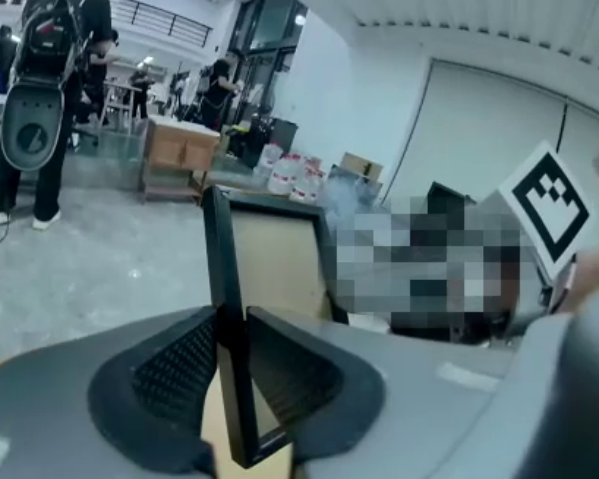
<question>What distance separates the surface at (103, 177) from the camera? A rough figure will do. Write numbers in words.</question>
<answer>Five feet.</answer>
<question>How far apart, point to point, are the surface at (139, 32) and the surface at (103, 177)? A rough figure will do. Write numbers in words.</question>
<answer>Fifteen feet.</answer>
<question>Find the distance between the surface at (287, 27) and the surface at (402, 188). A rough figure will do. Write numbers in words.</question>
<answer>Thirteen feet.</answer>
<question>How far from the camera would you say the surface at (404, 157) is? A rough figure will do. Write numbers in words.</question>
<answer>Nine feet.</answer>
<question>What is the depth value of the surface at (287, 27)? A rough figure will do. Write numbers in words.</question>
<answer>Eleven feet.</answer>
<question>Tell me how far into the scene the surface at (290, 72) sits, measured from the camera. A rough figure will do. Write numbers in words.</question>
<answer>Twelve feet.</answer>
